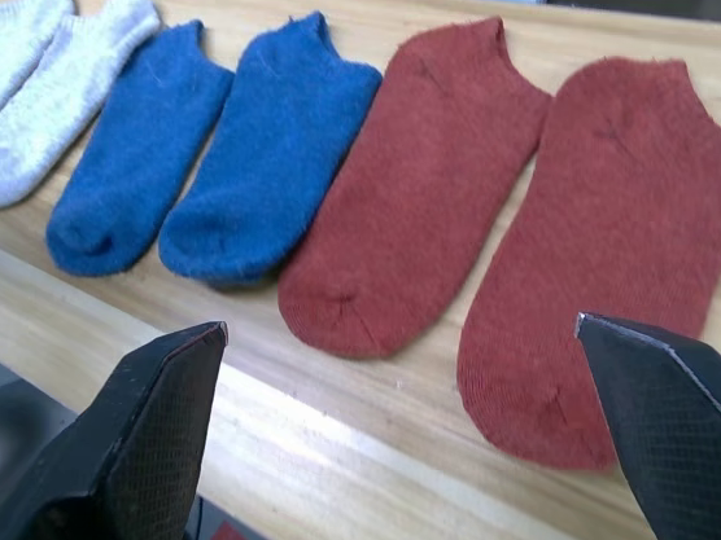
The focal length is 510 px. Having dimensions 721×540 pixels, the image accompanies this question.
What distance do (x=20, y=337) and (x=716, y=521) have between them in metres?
0.345

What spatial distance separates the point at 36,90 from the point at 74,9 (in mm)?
91

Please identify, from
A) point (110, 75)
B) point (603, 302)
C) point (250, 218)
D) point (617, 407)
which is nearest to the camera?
point (617, 407)

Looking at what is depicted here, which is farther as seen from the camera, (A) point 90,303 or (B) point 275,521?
(A) point 90,303

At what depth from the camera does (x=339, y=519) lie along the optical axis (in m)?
0.215

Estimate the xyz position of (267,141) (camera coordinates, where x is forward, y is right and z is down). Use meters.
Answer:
(0.279, -0.051, -0.070)

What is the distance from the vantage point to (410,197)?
0.252 m

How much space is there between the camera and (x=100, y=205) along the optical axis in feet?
0.954

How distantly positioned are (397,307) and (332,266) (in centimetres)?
3.7

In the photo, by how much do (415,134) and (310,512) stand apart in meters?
0.189

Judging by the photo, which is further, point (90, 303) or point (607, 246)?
point (90, 303)

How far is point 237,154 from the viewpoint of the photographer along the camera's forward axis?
0.920 feet

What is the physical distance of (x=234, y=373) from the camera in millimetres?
251

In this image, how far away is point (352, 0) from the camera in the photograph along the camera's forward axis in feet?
1.096

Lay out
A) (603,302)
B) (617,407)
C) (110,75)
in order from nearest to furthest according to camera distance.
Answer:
(617,407) → (603,302) → (110,75)

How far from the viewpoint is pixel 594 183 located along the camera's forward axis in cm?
23.4

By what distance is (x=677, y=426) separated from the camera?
0.235 feet

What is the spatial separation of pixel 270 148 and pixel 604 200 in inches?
6.71

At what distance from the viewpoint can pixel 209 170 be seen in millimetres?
282

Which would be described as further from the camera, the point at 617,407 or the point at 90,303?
the point at 90,303

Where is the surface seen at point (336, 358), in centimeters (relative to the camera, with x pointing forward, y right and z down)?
(23.8, -1.1, 4.2)

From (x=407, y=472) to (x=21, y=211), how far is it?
310mm

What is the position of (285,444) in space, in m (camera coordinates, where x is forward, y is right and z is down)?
(0.232, -0.035, 0.082)
